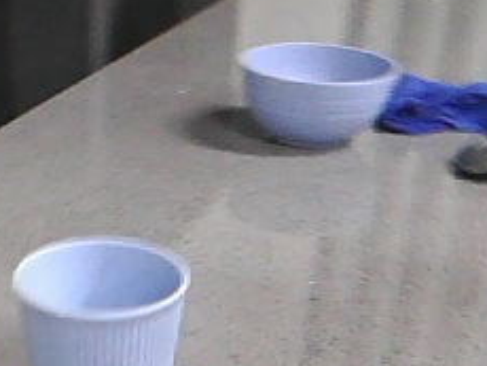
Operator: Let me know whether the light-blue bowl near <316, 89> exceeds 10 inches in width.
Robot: Nope.
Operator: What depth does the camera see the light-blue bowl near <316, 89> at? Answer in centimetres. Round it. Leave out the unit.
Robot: 93
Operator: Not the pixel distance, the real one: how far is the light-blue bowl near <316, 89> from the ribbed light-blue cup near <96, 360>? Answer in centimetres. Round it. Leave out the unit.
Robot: 54
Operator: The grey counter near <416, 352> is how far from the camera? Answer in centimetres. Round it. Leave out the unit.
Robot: 65
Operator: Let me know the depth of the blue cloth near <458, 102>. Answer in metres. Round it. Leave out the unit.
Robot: 1.08
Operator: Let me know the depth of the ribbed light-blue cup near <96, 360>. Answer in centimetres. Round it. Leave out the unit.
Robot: 48
